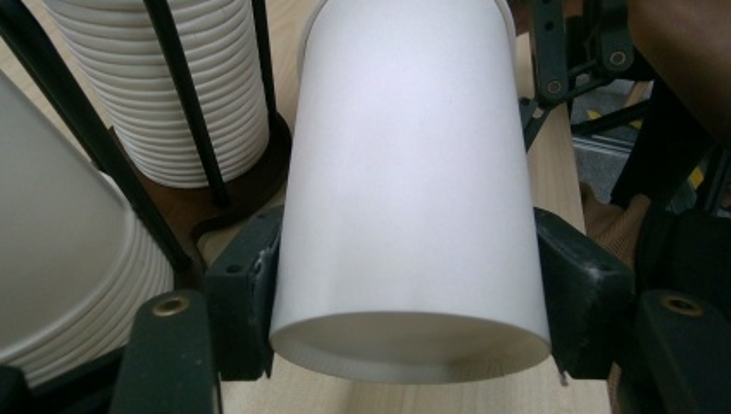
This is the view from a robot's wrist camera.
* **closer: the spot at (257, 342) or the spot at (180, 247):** spot at (257, 342)
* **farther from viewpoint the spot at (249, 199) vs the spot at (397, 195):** spot at (249, 199)
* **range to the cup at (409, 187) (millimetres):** 63
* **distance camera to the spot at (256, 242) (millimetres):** 76
